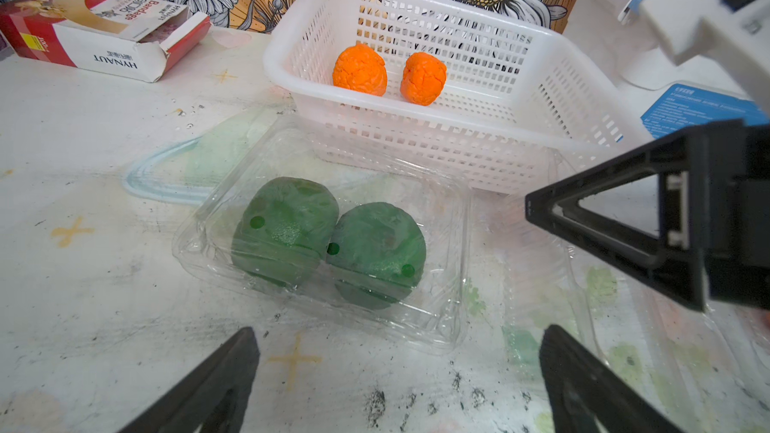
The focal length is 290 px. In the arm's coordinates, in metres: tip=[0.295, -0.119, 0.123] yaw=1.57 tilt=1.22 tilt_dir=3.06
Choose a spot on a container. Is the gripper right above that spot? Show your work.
Container: pixel (422, 313)
Spot straight below the gripper: (364, 400)
Gap right in the image ≈ 0.040 m
Gap up in the image ≈ 0.053 m
Image right, in the arm's axes = (cos(yaw), sin(yaw)) = (cos(1.57), sin(1.57)) = (0.001, 1.000)
Image up, in the arm's axes = (-sin(yaw), cos(yaw)) = (-1.000, 0.001)
Move = gap right * image right + gap up * image up = 0.040 * (0.001, 1.000) + 0.053 * (-1.000, 0.001) = (-0.053, 0.040) m
New position = tip + move = (0.295, -0.119) + (-0.053, 0.040) = (0.242, -0.079) m
Distance to move = sqrt((-0.053)^2 + 0.040^2) = 0.066 m
Lined up (within 0.02 m)? 0.066 >= 0.02, so no
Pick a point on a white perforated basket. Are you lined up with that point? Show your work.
White perforated basket: pixel (528, 98)
Spot straight below the gripper: (364, 400)
Gap right in the image ≈ 0.215 m
Gap up in the image ≈ 0.354 m
Image right, in the arm's axes = (cos(yaw), sin(yaw)) = (cos(1.57), sin(1.57)) = (0.001, 1.000)
Image up, in the arm's axes = (-sin(yaw), cos(yaw)) = (-1.000, 0.001)
Move = gap right * image right + gap up * image up = 0.215 * (0.001, 1.000) + 0.354 * (-1.000, 0.001) = (-0.354, 0.215) m
New position = tip + move = (0.295, -0.119) + (-0.354, 0.215) = (-0.059, 0.096) m
Distance to move = sqrt((-0.354)^2 + 0.215^2) = 0.414 m
Lined up (within 0.02 m)? 0.414 >= 0.02, so no
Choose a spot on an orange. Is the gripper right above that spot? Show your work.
Orange: pixel (359, 74)
Spot straight below the gripper: (364, 400)
Gap right in the image ≈ -0.036 m
Gap up in the image ≈ 0.282 m
Image right, in the arm's axes = (cos(yaw), sin(yaw)) = (cos(1.57), sin(1.57)) = (0.001, 1.000)
Image up, in the arm's axes = (-sin(yaw), cos(yaw)) = (-1.000, 0.001)
Move = gap right * image right + gap up * image up = -0.036 * (0.001, 1.000) + 0.282 * (-1.000, 0.001) = (-0.282, -0.036) m
New position = tip + move = (0.295, -0.119) + (-0.282, -0.036) = (0.013, -0.155) m
Distance to move = sqrt((-0.282)^2 + (-0.036)^2) = 0.284 m
Lined up (within 0.02 m)? 0.284 >= 0.02, so no
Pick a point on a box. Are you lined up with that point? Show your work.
Box: pixel (84, 25)
Spot straight below the gripper: (364, 400)
Gap right in the image ≈ -0.321 m
Gap up in the image ≈ 0.288 m
Image right, in the arm's axes = (cos(yaw), sin(yaw)) = (cos(1.57), sin(1.57)) = (0.001, 1.000)
Image up, in the arm's axes = (-sin(yaw), cos(yaw)) = (-1.000, 0.001)
Move = gap right * image right + gap up * image up = -0.321 * (0.001, 1.000) + 0.288 * (-1.000, 0.001) = (-0.288, -0.321) m
New position = tip + move = (0.295, -0.119) + (-0.288, -0.321) = (0.007, -0.440) m
Distance to move = sqrt((-0.288)^2 + (-0.321)^2) = 0.431 m
Lined up (within 0.02 m)? 0.431 >= 0.02, so no
